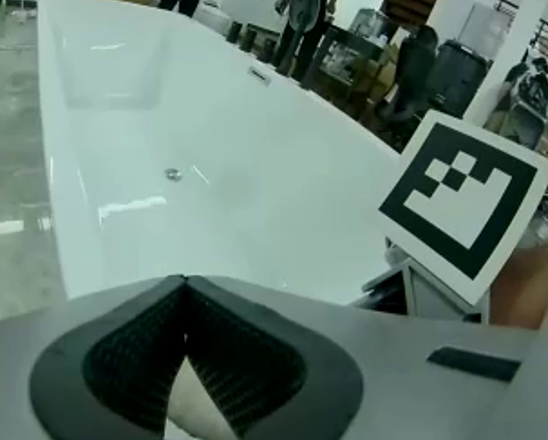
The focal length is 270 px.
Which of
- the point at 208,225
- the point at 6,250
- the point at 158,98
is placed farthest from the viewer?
the point at 158,98

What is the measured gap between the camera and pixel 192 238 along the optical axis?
0.78 m

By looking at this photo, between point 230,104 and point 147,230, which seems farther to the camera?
point 230,104

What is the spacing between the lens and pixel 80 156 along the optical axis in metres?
0.73

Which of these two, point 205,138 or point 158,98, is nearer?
point 205,138

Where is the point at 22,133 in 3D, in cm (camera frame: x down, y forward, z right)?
(-30.1, 74.4, -98.3)

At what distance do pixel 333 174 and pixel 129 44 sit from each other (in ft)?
3.37

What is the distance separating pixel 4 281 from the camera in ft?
1.57

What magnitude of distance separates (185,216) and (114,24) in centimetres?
90.9

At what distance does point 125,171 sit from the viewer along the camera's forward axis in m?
0.81

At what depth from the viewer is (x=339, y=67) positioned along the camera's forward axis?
3160 millimetres

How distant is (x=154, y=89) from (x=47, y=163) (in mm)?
1144

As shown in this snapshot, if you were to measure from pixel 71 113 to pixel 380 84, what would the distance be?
10.653 feet

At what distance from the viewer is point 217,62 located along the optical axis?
2.937ft

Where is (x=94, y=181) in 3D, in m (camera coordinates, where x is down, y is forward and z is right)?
(-0.095, 0.706, -0.534)

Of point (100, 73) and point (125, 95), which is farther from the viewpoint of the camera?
point (125, 95)

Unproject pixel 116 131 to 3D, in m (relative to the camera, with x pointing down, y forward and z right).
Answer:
(-0.331, 0.901, -0.602)

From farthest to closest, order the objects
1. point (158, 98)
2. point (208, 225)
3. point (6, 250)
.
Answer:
point (158, 98) > point (208, 225) > point (6, 250)

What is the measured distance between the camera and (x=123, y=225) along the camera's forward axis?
2.216ft

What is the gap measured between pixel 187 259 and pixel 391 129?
2073 millimetres

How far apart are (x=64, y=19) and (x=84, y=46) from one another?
14.6 cm

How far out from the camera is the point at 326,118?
71.5cm

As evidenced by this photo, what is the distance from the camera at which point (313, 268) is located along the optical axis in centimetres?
79.5
